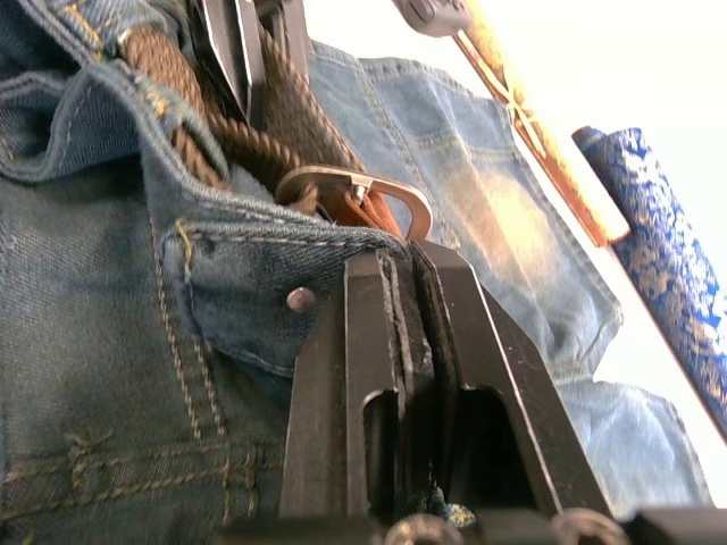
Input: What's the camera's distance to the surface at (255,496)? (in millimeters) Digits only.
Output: 105
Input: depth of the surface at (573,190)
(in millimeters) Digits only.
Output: 532
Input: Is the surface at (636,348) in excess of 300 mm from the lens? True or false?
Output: True.
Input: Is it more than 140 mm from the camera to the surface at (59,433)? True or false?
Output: False.
